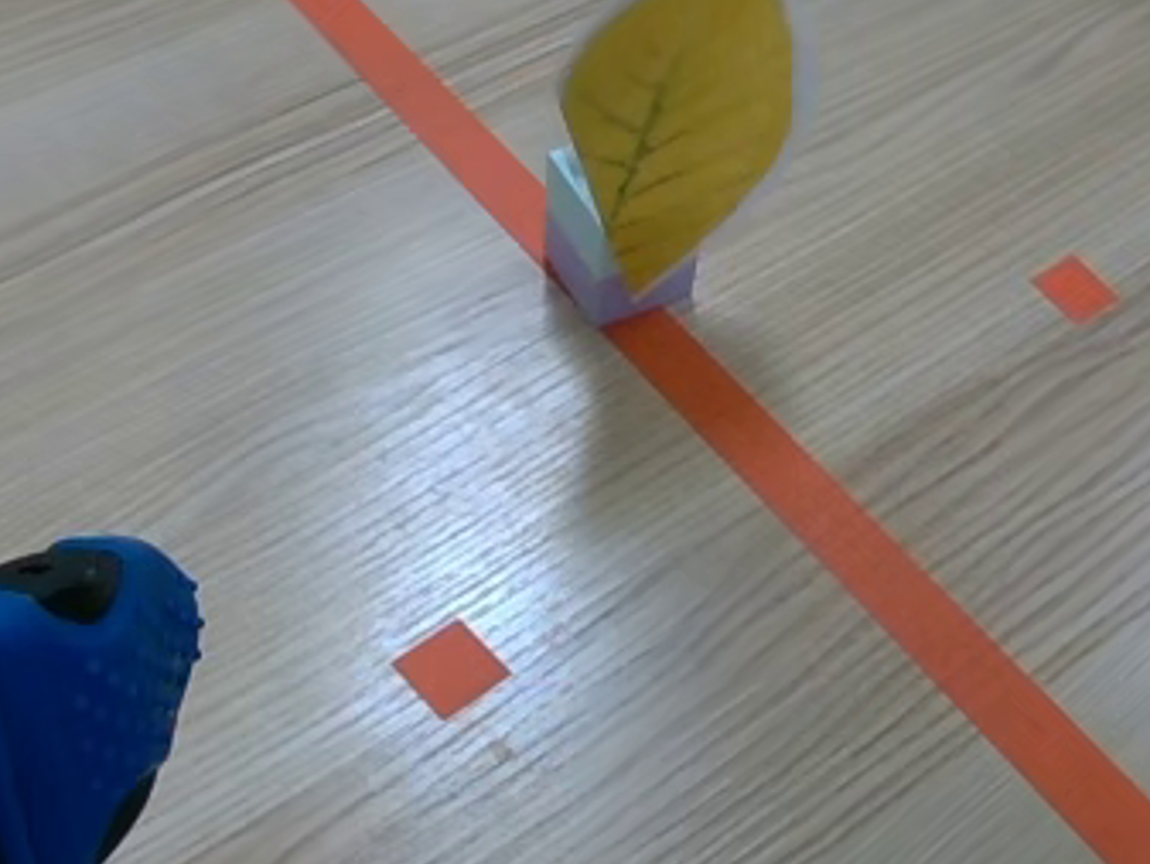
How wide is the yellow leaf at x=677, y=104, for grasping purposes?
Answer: Around 0.06 metres, I'd say.
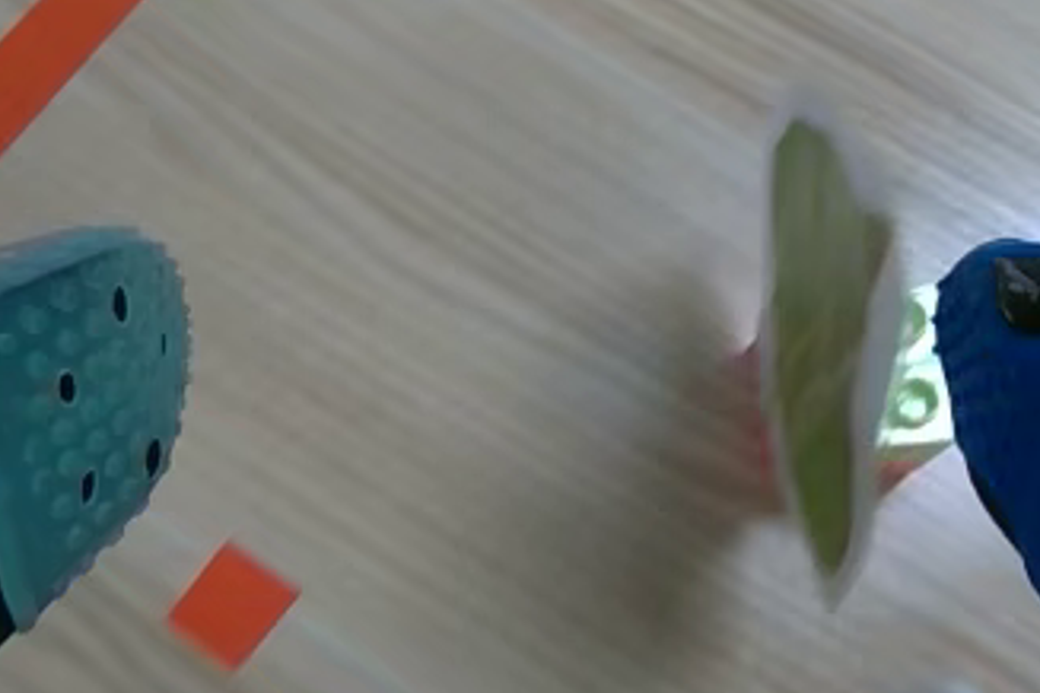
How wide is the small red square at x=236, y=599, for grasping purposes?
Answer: Around 0.02 metres, I'd say.
